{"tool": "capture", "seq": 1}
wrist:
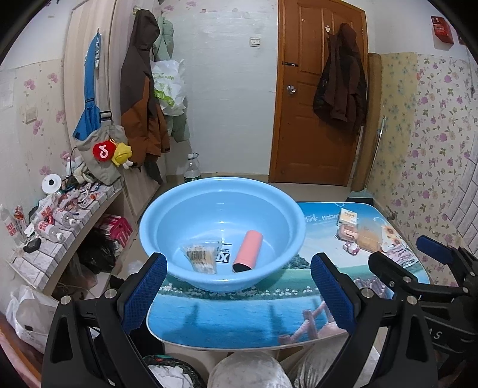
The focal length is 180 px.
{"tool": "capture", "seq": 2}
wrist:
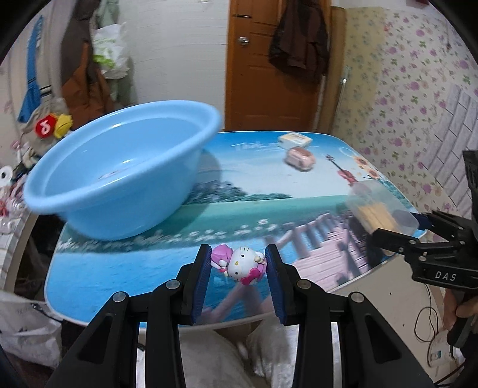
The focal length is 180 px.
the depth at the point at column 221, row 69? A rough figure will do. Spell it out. one hundred seventeen centimetres
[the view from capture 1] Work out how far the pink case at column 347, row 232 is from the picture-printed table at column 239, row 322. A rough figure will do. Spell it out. twenty-nine centimetres
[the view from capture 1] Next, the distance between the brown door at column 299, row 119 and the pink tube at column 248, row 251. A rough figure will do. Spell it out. one hundred forty-seven centimetres
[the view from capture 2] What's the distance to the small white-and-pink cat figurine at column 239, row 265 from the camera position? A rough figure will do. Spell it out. eleven centimetres
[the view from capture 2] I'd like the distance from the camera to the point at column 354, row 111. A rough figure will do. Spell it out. one hundred fifteen centimetres
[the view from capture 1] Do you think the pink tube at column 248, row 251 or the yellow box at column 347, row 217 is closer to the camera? the pink tube
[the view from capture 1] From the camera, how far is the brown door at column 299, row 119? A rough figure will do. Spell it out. one hundred forty-two centimetres
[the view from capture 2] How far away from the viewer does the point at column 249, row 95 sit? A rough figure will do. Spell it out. one hundred thirty-five centimetres
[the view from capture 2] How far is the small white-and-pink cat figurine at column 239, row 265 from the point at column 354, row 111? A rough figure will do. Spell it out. one hundred sixty-two centimetres
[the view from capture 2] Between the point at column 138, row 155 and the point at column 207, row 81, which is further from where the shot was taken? the point at column 207, row 81
